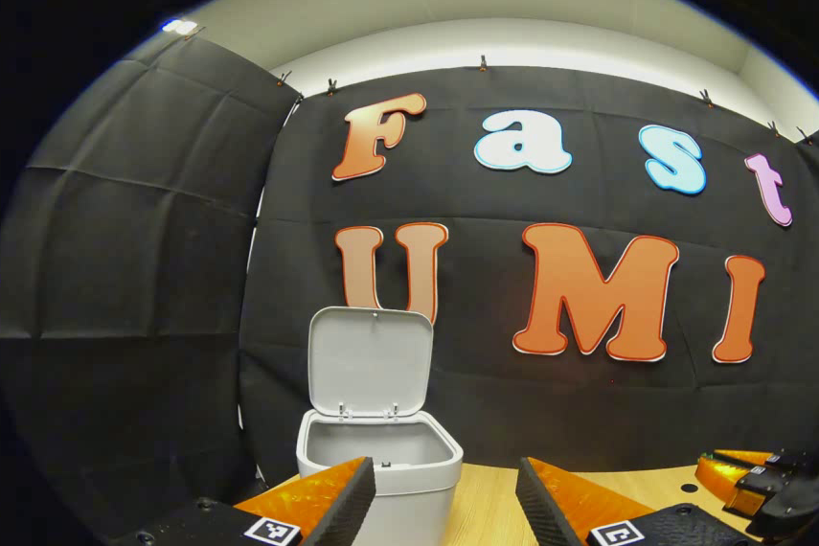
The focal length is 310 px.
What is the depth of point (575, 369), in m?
0.67
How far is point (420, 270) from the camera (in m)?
0.73
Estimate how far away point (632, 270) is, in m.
0.61
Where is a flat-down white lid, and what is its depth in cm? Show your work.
Position in the image: (371, 342)
Opposite edges: (308, 359), (430, 367)
Size in the image = √((430 − 308)² + (367 − 359)²) = 122 px
Real size ≈ 21.2 cm
Distance = focal length × real size ÷ size in the image = 310 × 21.2 ÷ 122 = 53.9 cm
